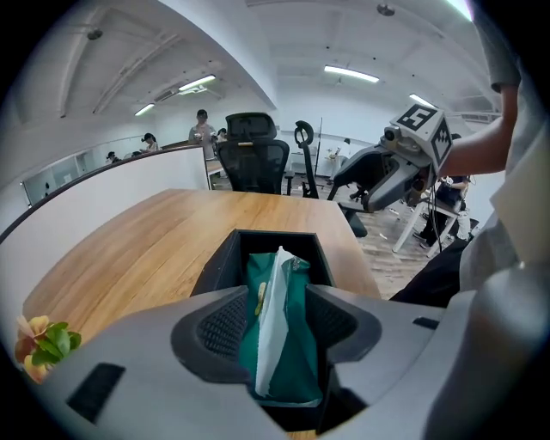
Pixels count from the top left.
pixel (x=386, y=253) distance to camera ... 1.29 m
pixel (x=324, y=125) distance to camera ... 3.27 m
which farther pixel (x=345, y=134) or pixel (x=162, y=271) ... pixel (x=345, y=134)
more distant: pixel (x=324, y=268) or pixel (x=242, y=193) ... pixel (x=242, y=193)
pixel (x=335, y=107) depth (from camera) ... 2.89 m
